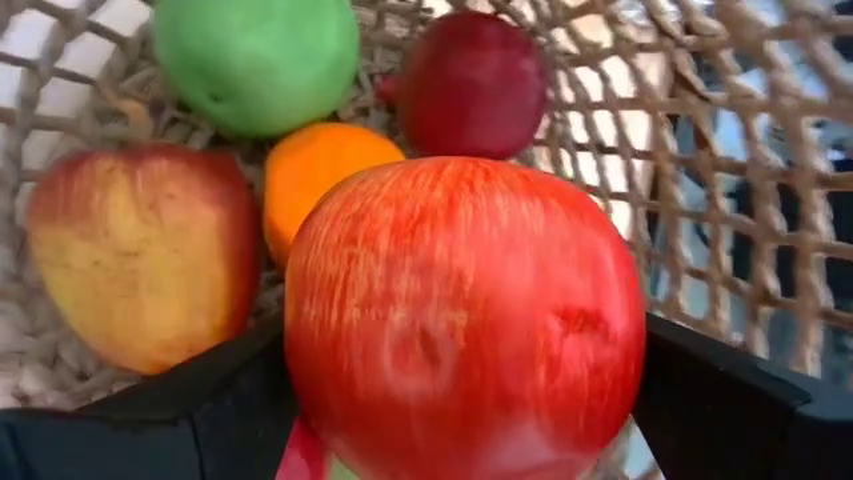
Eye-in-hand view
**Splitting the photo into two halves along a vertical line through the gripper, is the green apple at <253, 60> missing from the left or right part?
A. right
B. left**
A

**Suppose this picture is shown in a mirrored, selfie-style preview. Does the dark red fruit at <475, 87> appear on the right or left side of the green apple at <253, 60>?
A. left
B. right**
A

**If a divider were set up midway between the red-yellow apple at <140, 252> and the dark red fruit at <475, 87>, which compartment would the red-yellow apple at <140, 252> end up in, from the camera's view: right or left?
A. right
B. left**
B

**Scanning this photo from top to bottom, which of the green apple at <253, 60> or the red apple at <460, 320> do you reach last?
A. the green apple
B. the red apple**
B

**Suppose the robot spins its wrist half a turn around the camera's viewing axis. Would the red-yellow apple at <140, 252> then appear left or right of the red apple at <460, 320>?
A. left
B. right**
B

